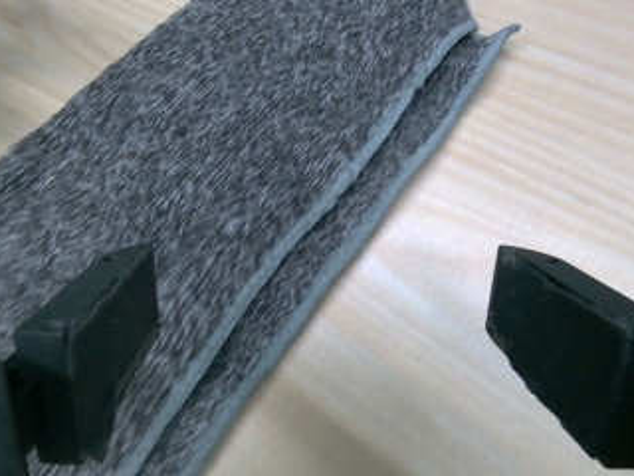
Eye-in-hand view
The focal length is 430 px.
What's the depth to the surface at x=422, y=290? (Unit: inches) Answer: 5.9 in
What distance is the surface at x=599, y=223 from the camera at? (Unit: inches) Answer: 6.3 in
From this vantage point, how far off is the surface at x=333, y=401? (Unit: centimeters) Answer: 13.3 cm
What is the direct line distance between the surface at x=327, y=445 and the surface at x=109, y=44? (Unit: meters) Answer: 0.209 m
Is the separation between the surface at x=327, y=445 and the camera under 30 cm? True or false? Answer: true
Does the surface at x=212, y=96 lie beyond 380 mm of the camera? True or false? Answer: false
